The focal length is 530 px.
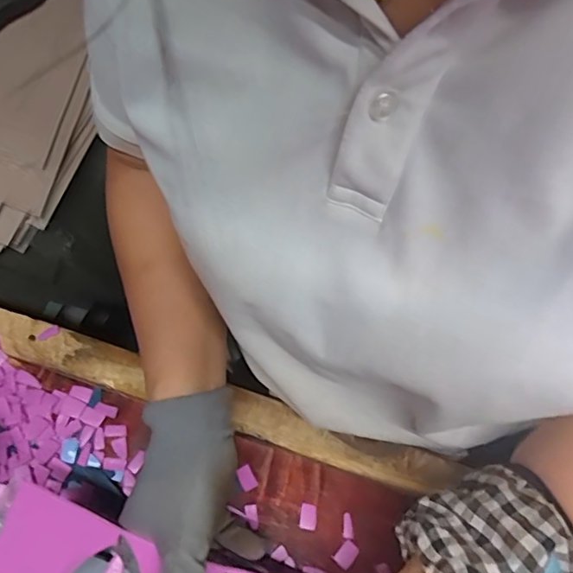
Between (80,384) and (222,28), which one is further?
(80,384)

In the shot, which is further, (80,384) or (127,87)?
(80,384)

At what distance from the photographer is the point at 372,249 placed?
238 mm

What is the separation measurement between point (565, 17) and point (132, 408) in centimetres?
37.3

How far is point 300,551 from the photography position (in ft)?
1.261

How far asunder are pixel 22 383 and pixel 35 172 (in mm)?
264

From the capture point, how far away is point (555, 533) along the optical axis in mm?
266

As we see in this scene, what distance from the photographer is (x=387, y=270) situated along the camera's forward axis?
9.32 inches

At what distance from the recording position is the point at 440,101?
0.643 feet

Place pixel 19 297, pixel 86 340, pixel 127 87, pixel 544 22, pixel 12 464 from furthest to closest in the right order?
1. pixel 19 297
2. pixel 86 340
3. pixel 12 464
4. pixel 127 87
5. pixel 544 22

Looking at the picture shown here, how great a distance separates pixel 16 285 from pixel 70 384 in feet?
0.976

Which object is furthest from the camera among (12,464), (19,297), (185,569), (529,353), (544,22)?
(19,297)

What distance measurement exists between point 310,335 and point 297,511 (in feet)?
0.628

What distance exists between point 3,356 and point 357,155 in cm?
35.3

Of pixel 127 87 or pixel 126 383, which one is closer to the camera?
pixel 127 87

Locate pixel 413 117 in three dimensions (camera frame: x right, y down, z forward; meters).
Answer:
(0.047, -0.063, 0.202)

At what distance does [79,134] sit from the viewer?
615 millimetres

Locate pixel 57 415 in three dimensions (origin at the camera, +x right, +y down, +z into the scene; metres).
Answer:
(-0.179, 0.101, 0.408)

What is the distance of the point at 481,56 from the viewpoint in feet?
0.596

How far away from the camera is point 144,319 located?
1.163ft

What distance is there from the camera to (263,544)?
15.17 inches

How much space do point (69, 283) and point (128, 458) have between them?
0.359m

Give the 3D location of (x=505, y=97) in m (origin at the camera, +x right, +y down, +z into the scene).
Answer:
(0.073, -0.064, 0.184)
